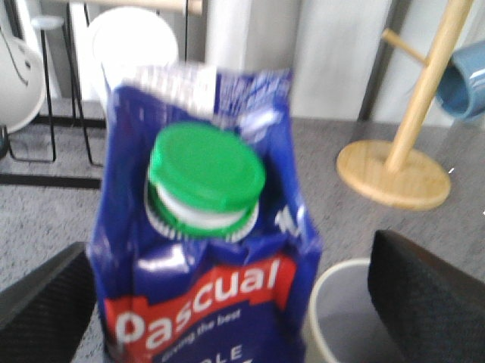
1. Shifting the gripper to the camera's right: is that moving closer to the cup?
yes
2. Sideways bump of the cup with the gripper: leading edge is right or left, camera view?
right
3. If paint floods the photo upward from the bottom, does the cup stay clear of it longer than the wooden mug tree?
yes
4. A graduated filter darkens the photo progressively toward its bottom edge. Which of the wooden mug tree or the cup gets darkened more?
the wooden mug tree
